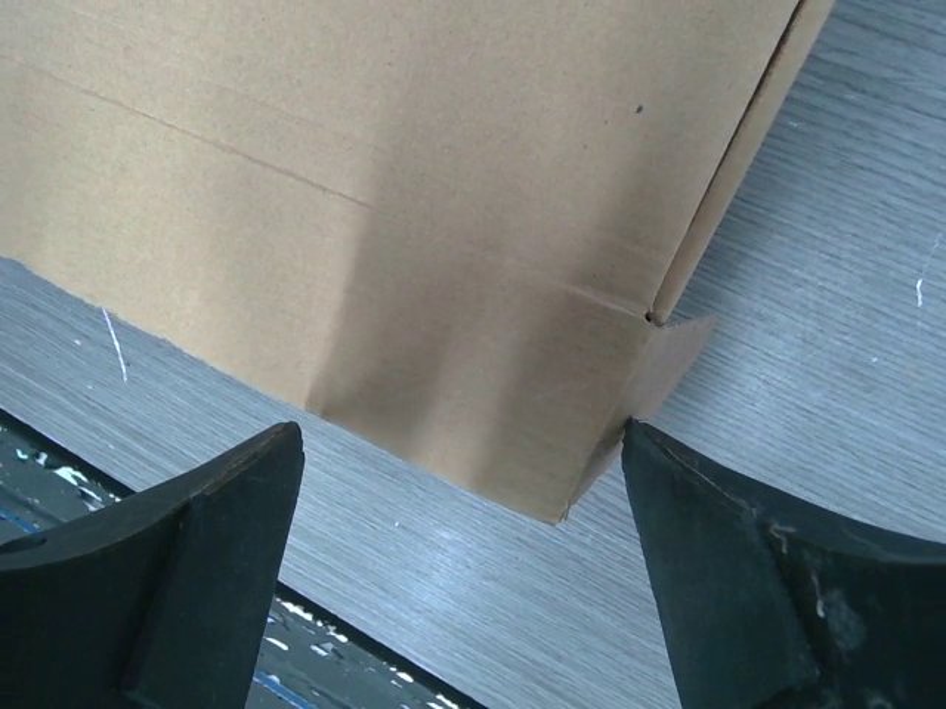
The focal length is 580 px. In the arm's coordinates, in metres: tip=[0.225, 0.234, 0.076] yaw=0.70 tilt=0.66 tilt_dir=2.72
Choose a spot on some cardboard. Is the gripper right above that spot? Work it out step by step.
Cardboard: pixel (424, 217)
Spot straight below the gripper: (456, 430)
Error right in the picture ≈ -0.005 m
Error up in the picture ≈ 0.053 m
Picture right, in the arm's axes = (cos(yaw), sin(yaw)) = (cos(0.70), sin(0.70)) = (0.765, 0.644)
Picture up, in the arm's axes = (-sin(yaw), cos(yaw)) = (-0.644, 0.765)
Move = error right · picture right + error up · picture up = -0.005 · (0.765, 0.644) + 0.053 · (-0.644, 0.765) = (-0.038, 0.037) m
New position = tip + move = (0.225, 0.234) + (-0.038, 0.037) = (0.187, 0.271) m
Distance to move = √((-0.038)² + 0.037²) = 0.053 m
Lined up (within 0.02 m)? 0.053 ≥ 0.02, so no
